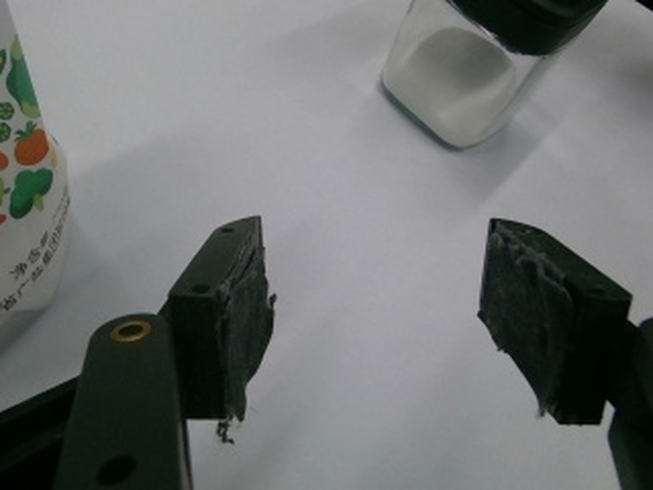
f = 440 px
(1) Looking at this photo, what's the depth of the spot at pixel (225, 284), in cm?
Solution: 7.6
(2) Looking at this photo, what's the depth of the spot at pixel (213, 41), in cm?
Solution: 24.4
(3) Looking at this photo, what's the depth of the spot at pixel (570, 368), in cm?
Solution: 7.4
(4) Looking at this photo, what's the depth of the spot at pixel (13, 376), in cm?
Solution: 13.8
